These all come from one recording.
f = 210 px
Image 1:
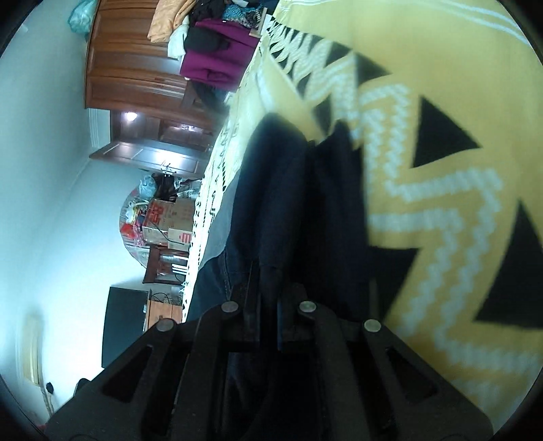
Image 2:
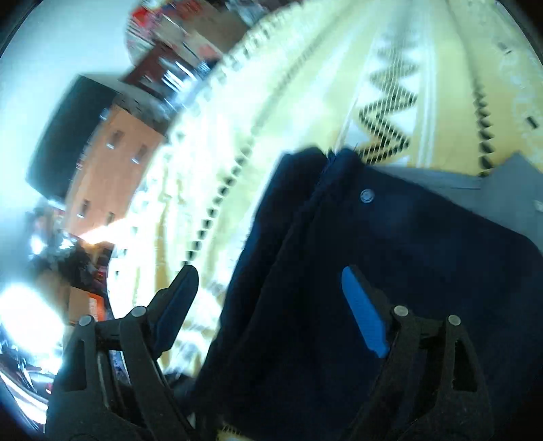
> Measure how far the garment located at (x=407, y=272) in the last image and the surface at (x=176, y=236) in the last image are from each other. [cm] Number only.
32
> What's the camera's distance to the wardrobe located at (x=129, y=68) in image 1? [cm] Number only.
126
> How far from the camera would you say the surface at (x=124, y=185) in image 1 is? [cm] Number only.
216
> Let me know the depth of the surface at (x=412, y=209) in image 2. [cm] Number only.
13
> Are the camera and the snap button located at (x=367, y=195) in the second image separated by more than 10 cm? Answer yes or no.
yes
